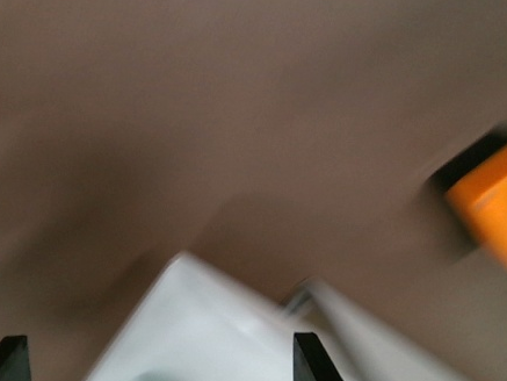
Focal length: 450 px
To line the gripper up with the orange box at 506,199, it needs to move 24.9 centimeters to the right.
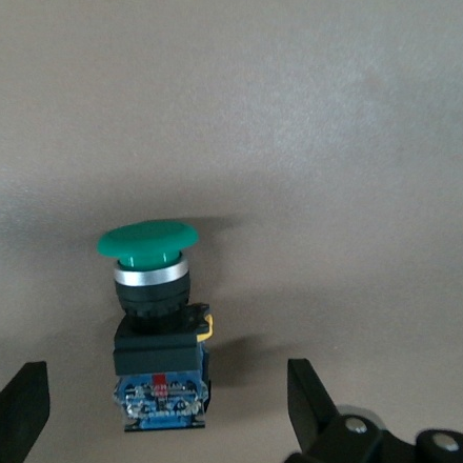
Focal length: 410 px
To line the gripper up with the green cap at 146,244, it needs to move 0.7 centimeters to the left.
